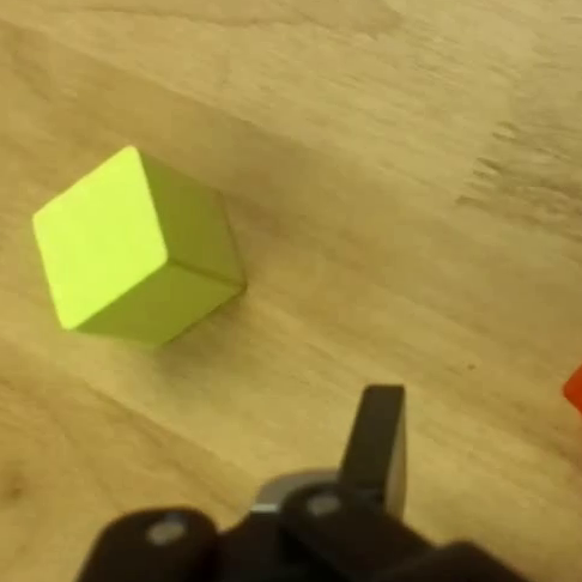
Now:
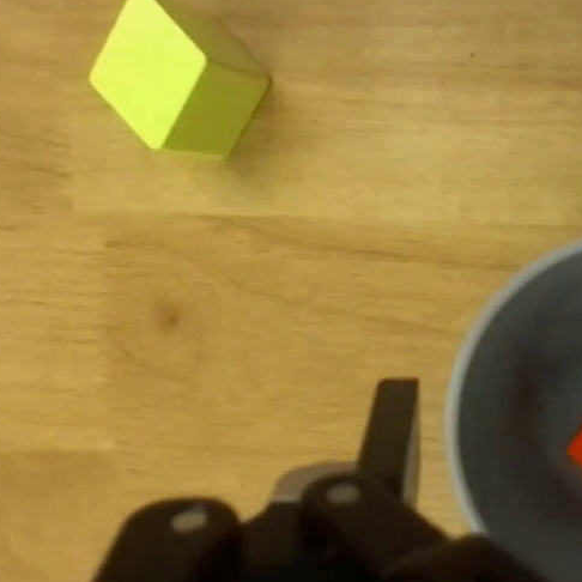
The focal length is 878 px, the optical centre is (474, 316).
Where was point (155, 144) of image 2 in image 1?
[67, 323]
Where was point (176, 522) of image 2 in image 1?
on the gripper
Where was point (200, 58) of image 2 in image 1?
[161, 253]
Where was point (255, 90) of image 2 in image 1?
[220, 294]
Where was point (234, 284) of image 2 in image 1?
[100, 487]
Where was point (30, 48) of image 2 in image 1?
[13, 131]
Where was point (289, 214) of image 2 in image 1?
[195, 441]
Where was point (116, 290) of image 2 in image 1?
out of view
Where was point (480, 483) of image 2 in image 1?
out of view
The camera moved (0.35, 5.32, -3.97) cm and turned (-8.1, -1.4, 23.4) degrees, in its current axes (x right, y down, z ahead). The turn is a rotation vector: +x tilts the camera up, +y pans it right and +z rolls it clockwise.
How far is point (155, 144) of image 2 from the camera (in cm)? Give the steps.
Match in image 1: (67, 323)
Lens distortion: small
Without the rotation = (67, 323) rotated by (8.1, 1.4, -23.4) degrees = (105, 358)
Parallax in y = 358 - 144 = 214 px
Pixels from centre = 358 - 316 = 42 px
Depth = (focal length * move down - pixels from centre * move ahead) / parallax = (878 * 5.32 - 42 * (-3.97)) / 214 = (4670.96 - (-166.74)) / 214 = 4837.7 / 214 = 22.6 cm
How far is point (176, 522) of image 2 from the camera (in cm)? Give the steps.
Match in image 1: it moves with the camera, so can't triangulate
Depth ~ 10.7 cm
